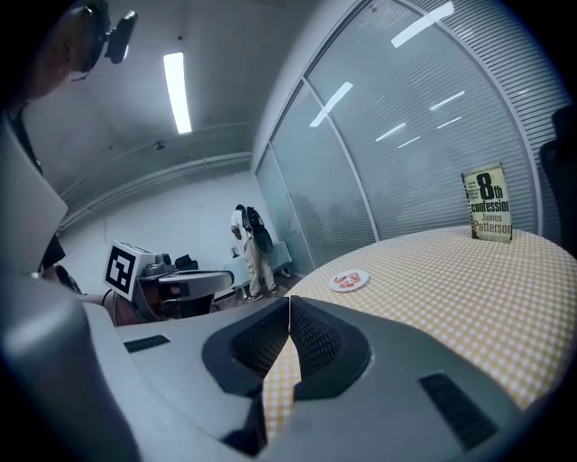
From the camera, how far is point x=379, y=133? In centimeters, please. The camera is 70.0 cm from point x=379, y=133.
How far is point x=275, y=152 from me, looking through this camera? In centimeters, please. The camera is 189.7 cm from point x=275, y=152.
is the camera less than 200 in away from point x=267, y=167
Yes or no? Yes
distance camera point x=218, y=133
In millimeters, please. Roughly 2310 mm from the viewpoint.
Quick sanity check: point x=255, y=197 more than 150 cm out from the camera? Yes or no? Yes
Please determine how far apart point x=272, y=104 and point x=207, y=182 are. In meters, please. They're about 2.082 m apart.
